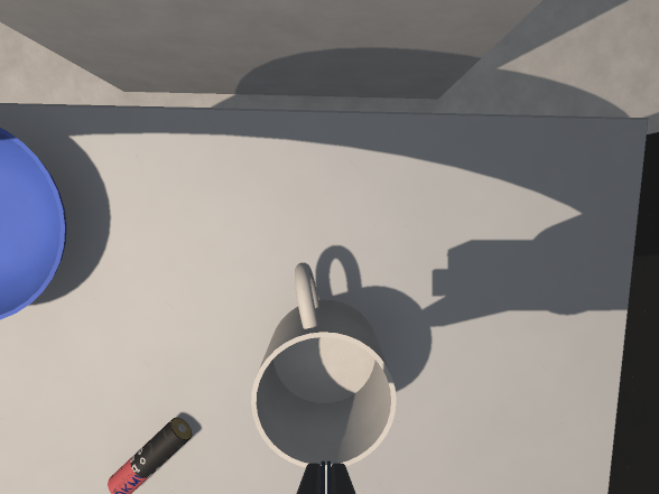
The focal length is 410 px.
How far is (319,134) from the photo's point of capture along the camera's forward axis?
0.308 metres

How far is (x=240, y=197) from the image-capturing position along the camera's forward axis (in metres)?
0.312

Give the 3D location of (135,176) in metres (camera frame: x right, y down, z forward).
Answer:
(-0.144, -0.052, 0.309)

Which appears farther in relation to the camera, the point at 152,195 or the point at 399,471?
the point at 399,471

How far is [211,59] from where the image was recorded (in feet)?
2.351

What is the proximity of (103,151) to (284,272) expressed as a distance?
0.524 ft

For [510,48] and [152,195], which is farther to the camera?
[510,48]

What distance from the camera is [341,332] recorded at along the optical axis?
0.796 feet

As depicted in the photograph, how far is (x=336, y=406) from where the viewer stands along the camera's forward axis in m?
0.317

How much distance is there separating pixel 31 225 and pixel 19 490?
0.712 ft

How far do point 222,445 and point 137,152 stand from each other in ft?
0.779

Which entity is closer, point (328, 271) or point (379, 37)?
point (328, 271)

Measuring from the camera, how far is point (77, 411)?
32.7 cm

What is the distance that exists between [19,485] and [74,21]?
0.567 m

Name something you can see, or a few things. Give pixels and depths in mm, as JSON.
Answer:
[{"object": "battery", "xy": [149, 458], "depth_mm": 310}, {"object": "bowl", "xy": [12, 224], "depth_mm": 308}, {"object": "mug", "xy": [323, 383], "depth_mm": 323}]

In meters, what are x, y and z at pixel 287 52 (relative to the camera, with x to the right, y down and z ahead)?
(-0.068, -0.313, 0.672)

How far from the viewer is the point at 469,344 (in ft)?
1.065

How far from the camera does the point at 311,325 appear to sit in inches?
9.78
